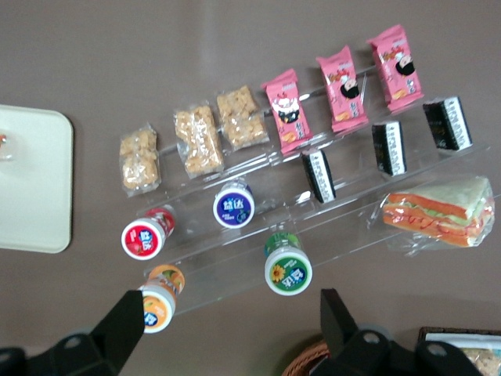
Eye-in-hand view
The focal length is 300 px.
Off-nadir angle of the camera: 9°
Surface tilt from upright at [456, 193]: 4°
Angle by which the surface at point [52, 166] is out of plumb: 90°
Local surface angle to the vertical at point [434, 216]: 20°
